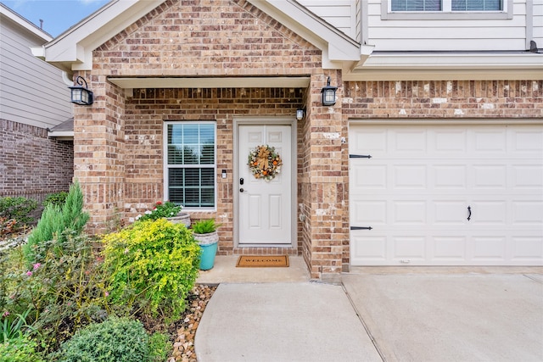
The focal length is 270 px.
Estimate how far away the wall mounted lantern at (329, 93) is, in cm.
346.1
